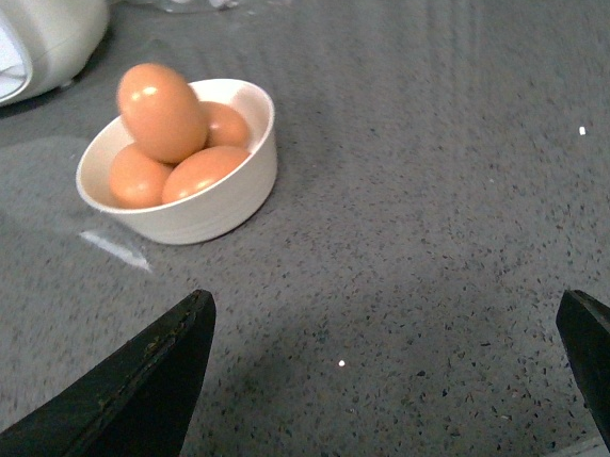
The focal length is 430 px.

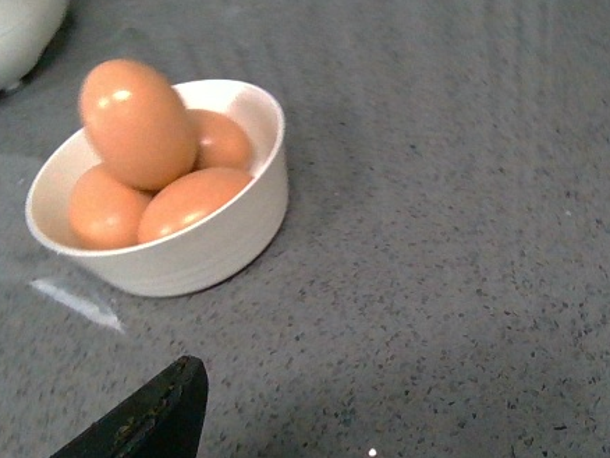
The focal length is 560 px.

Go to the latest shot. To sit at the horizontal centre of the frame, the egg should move right.
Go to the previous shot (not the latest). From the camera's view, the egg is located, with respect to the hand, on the left.
